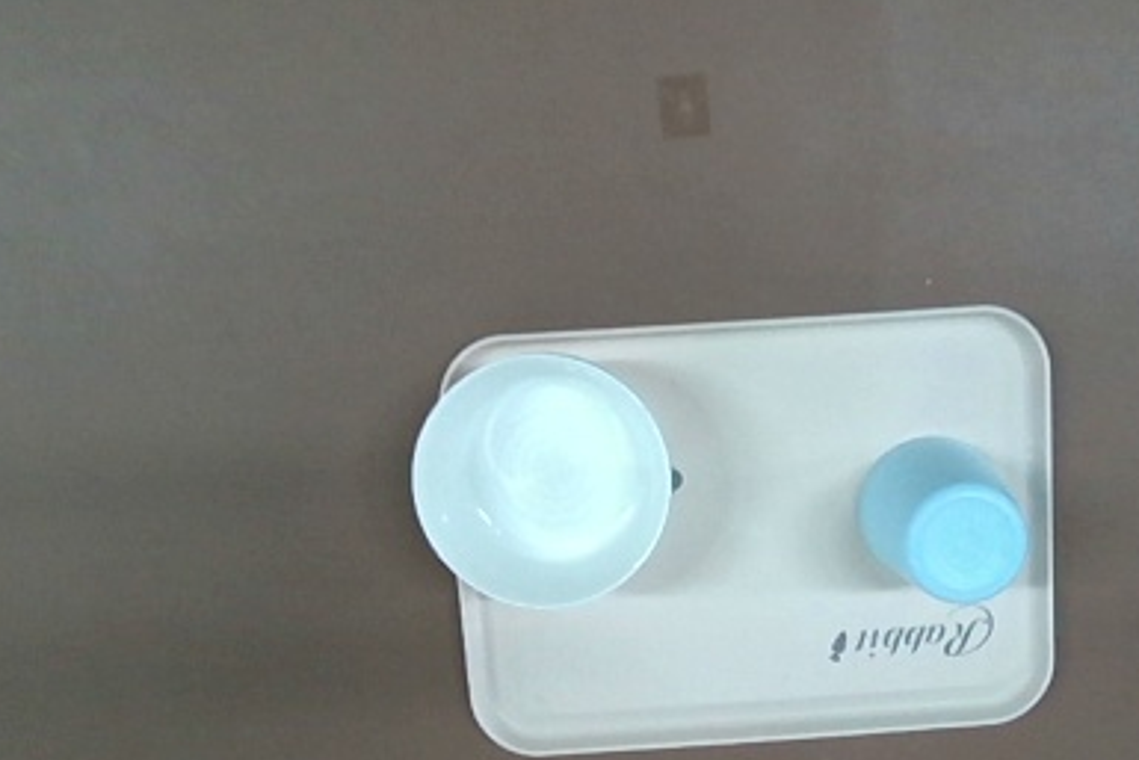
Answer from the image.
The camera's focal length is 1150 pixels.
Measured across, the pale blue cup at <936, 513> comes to 65 mm.
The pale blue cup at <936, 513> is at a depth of 506 mm.
